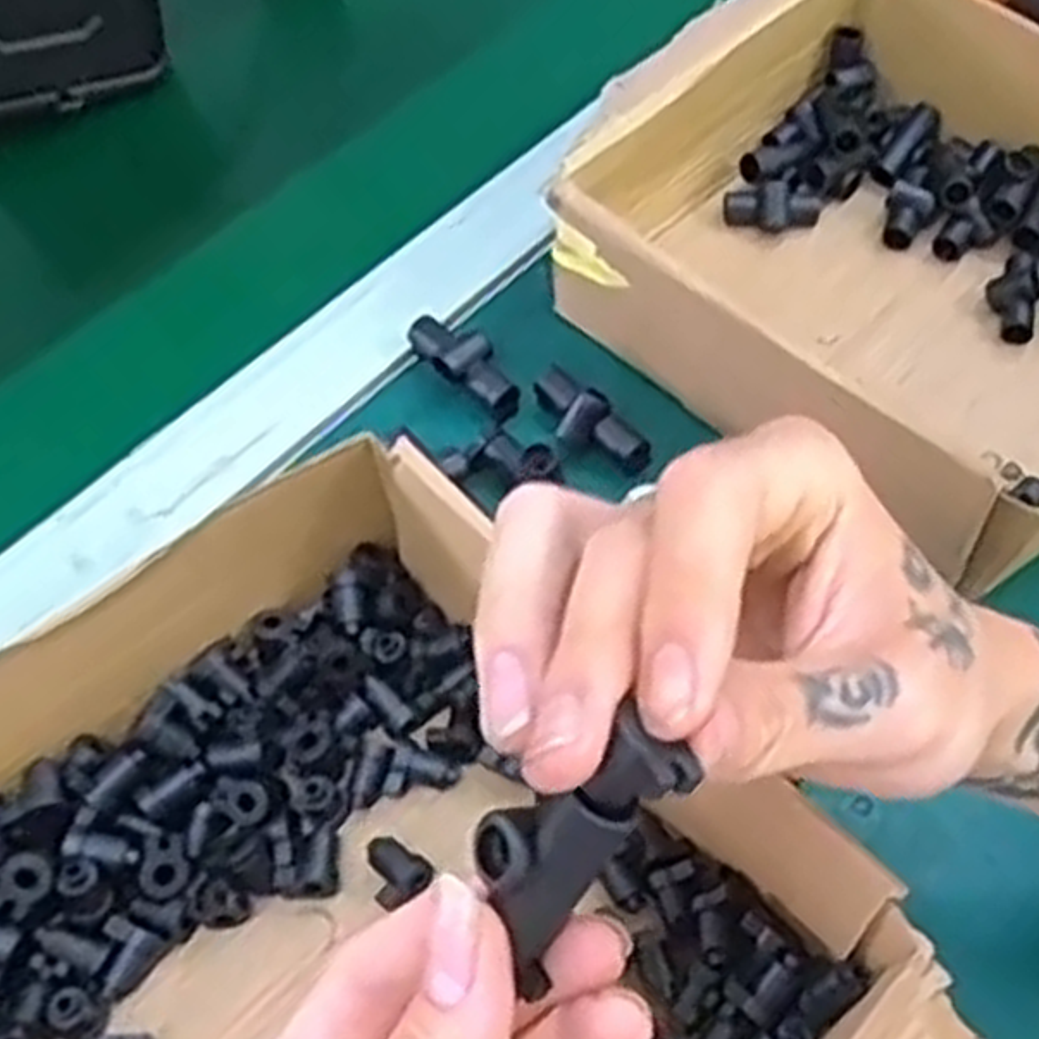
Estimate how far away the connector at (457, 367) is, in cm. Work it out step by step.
Opposite edges: (416, 319), (518, 404)
True span ≈ 5.0 cm
Span in pixels = sqrt((518 - 416)^2 + (404 - 319)^2) = 133 px
Focal length ≈ 1310 px
Depth = focal length * true span / span in pixels = 1310 * 5.0 / 133 = 49.2 cm
